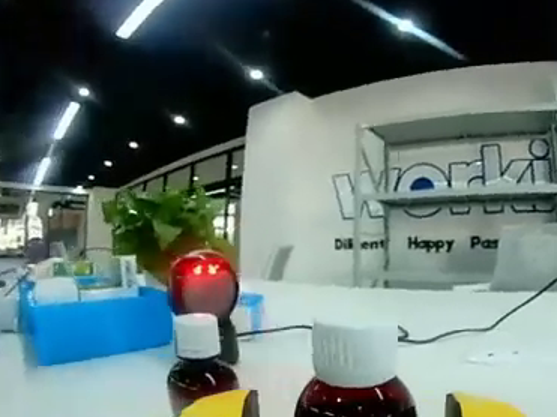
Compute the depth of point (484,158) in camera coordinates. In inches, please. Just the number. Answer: 83.8
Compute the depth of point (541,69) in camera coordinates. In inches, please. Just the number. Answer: 73.3
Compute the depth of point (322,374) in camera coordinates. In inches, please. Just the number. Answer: 3.7
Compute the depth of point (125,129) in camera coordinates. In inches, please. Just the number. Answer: 187.0
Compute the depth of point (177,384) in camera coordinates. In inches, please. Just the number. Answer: 6.4
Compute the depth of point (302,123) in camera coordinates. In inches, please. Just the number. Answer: 125.2
